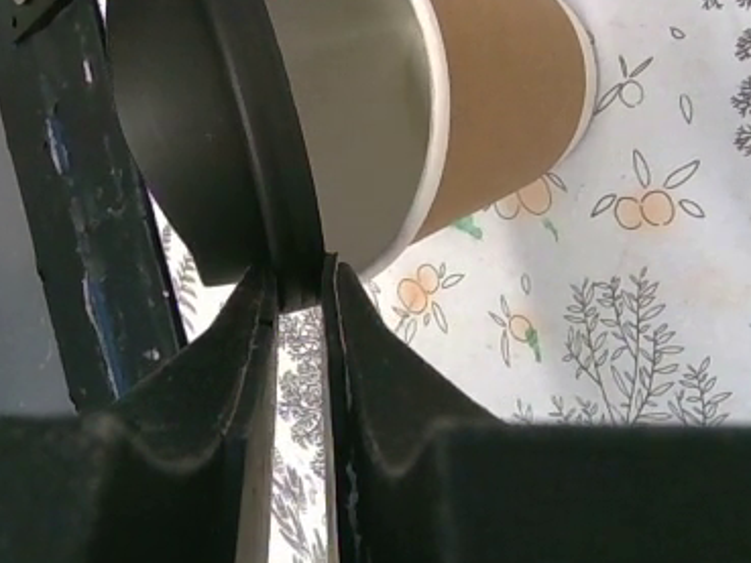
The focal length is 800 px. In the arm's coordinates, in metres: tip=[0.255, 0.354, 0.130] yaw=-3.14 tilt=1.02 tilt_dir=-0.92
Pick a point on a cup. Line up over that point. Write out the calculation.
Cup: at (438, 68)
Spot straight below the gripper: (374, 262)
Error right in the picture ≈ 0.015 m
Error up in the picture ≈ 0.039 m
Picture right, in the arm's axes = (cos(yaw), sin(yaw)) = (cos(-3.14), sin(-3.14)) = (-1.000, -0.002)
Picture up, in the arm's axes = (-sin(yaw), cos(yaw)) = (0.002, -1.000)
Move = error right × picture right + error up × picture up = 0.015 × (-1.000, -0.002) + 0.039 × (0.002, -1.000) = (-0.015, -0.039) m
Target = tip + move = (0.255, 0.354) + (-0.015, -0.039) = (0.240, 0.315) m
Length of the move = √((-0.015)² + (-0.039)²) = 0.042 m
Lined up before moving (within 0.02 m)? 0.042 ≥ 0.02, so no
